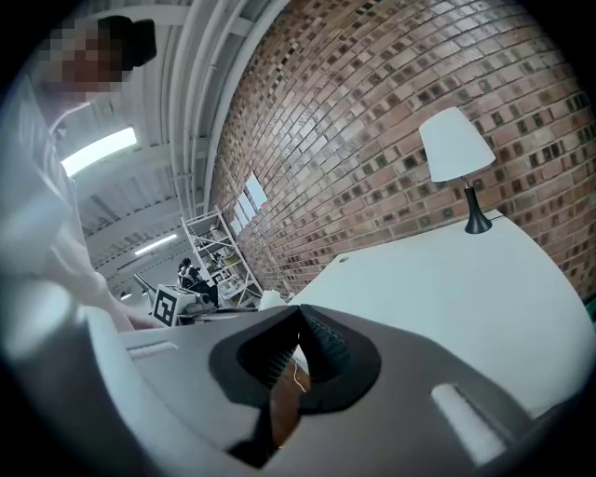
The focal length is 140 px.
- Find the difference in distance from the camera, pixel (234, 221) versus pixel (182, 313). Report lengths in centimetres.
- Pixel (234, 221) is more remote from the camera than pixel (182, 313) by 172.5 cm.
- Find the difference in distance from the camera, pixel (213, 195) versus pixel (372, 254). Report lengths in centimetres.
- Pixel (213, 195) is more remote from the camera than pixel (372, 254) by 161.2 cm.
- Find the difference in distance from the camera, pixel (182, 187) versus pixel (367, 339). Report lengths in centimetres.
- Pixel (182, 187) is more remote from the camera than pixel (367, 339) by 206.4 cm.
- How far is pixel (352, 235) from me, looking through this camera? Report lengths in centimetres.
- The camera is separated from pixel (352, 235) by 74.7 cm.
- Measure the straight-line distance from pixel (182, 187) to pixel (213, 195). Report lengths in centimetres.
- The straight-line distance between pixel (182, 187) and pixel (213, 195) is 70.8 cm.
